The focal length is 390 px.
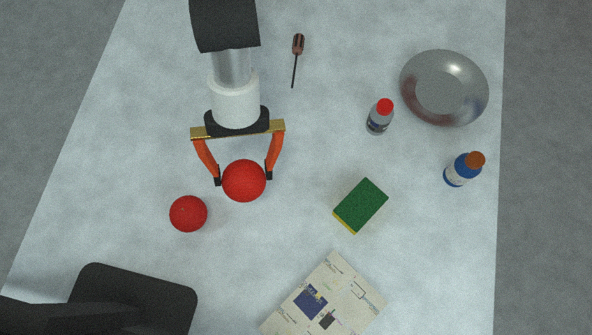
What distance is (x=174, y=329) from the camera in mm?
655

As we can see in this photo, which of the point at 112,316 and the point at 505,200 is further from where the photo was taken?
the point at 505,200

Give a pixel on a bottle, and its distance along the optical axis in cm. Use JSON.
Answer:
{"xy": [463, 169], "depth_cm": 67.3}

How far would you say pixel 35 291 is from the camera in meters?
0.685

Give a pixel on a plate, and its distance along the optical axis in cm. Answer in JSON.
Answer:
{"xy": [443, 88], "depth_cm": 80.6}

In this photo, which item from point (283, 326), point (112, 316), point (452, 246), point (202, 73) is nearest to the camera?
point (112, 316)

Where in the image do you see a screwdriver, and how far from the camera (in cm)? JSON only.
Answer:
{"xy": [297, 51], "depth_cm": 81.9}

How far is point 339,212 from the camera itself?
692 mm

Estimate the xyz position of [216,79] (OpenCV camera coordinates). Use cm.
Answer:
(-8.9, -9.8, 43.2)

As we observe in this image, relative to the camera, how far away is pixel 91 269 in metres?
0.687

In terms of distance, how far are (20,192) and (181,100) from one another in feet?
4.219

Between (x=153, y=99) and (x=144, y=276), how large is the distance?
359mm

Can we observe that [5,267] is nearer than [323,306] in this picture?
No

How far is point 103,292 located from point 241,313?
24.4cm

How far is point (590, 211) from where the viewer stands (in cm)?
160.8

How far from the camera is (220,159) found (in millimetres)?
763

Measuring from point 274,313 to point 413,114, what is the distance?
1.503 ft

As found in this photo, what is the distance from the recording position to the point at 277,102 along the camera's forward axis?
802mm

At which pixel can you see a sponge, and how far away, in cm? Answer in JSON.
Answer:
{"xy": [359, 205], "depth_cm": 69.6}

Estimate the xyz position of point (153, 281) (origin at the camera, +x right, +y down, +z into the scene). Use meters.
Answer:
(-0.252, 0.201, 0.680)

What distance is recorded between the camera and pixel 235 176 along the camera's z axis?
0.565 meters
